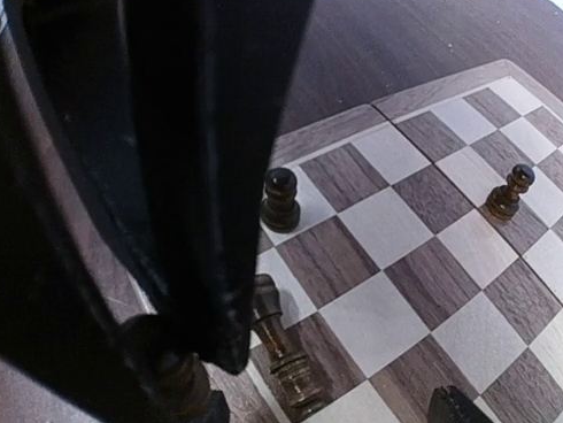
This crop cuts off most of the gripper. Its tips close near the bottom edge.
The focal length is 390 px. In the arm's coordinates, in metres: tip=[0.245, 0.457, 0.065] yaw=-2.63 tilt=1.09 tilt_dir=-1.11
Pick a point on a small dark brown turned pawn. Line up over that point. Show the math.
Small dark brown turned pawn: at (502, 204)
Spot straight below the gripper: (321, 421)
Offset right in the picture: about 0.083 m
Offset up in the picture: about 0.086 m
Picture right, in the arm's axes = (cos(yaw), sin(yaw)) = (cos(-2.63), sin(-2.63)) = (-0.872, -0.490)
Picture up, in the arm's axes = (-sin(yaw), cos(yaw)) = (0.490, -0.872)
Move = offset right * picture right + offset up * picture up = 0.083 * (-0.872, -0.490) + 0.086 * (0.490, -0.872) = (-0.030, -0.116) m
New position = tip + move = (0.245, 0.457) + (-0.030, -0.116) = (0.215, 0.341) m
Length of the move = sqrt((-0.030)^2 + (-0.116)^2) = 0.120 m
Lined up already (within 0.02 m)? 0.120 >= 0.02, so no
